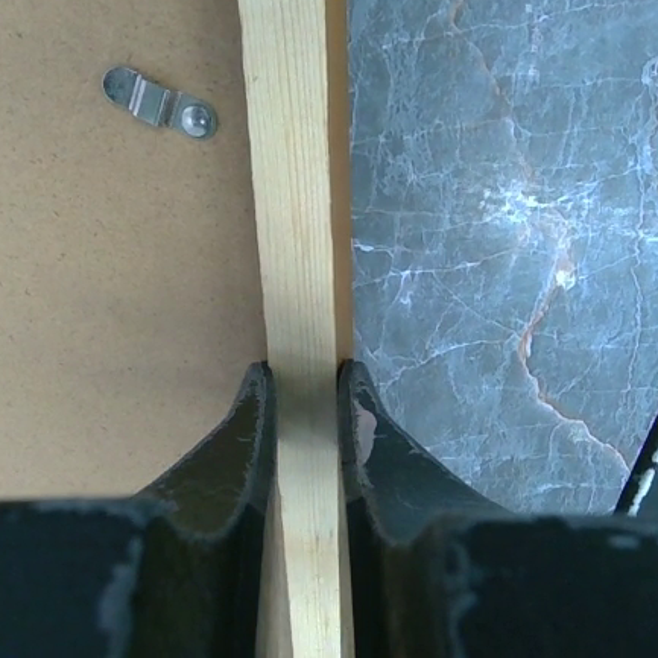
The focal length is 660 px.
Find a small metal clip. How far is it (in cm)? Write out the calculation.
Position in the image: (164, 107)
Edges: (104, 80), (215, 129)
Apparent span = √((215 − 104)² + (129 − 80)²) = 121 px
Real span ≈ 3.1 cm
Depth = focal length × real span ÷ apparent span = 660 × 3.1 ÷ 121 = 16.9 cm
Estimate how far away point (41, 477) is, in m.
0.23
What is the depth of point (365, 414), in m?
0.11
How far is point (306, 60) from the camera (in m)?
0.12
